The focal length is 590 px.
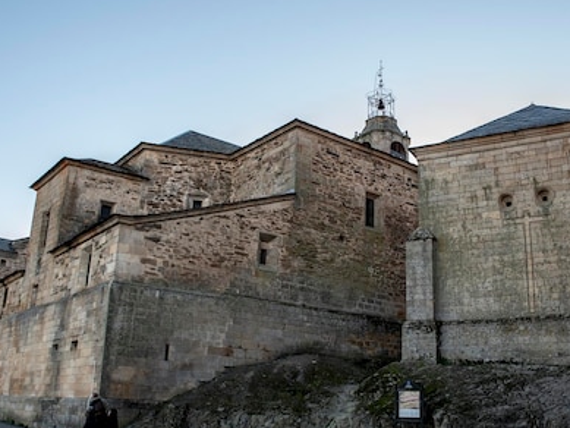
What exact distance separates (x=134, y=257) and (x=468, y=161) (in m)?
9.34

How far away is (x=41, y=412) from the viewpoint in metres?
16.9

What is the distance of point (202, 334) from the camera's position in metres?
15.8

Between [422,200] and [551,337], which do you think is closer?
[551,337]

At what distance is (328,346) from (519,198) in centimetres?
728

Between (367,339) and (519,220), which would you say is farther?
(367,339)

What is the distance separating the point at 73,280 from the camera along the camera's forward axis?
57.5 ft

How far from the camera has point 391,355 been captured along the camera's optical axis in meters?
19.9

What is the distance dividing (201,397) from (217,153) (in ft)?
36.2

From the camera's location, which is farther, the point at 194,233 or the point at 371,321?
the point at 371,321

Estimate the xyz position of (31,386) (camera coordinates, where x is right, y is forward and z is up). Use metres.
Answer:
(-7.58, 18.30, -5.18)

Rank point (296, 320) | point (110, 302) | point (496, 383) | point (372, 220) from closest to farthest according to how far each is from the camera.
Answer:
point (496, 383), point (110, 302), point (296, 320), point (372, 220)

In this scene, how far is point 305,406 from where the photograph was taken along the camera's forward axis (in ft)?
46.3

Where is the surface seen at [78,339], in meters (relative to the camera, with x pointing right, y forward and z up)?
(-5.37, 15.87, -3.28)

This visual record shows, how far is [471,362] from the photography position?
565 inches

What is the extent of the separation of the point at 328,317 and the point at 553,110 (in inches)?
361

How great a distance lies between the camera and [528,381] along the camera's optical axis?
12.2 metres

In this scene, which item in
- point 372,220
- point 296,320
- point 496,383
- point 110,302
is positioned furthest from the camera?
point 372,220

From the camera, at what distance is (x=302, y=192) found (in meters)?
19.2

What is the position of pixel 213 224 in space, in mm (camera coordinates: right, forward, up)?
(-1997, 16864, -315)

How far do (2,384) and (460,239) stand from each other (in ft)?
53.0

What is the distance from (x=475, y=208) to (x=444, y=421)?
633 cm

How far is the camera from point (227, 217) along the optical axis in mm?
17201
